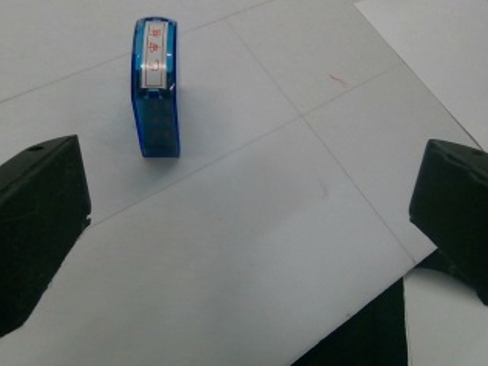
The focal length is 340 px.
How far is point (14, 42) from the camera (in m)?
0.20
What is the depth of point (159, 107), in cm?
14.6
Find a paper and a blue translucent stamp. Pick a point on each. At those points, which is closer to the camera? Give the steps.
Paper: pixel (468, 56), depth ≈ 24.7 cm
Blue translucent stamp: pixel (155, 31), depth ≈ 14.9 cm
Depths: 14.9 < 24.7
Closer to the camera: blue translucent stamp
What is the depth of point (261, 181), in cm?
18.9
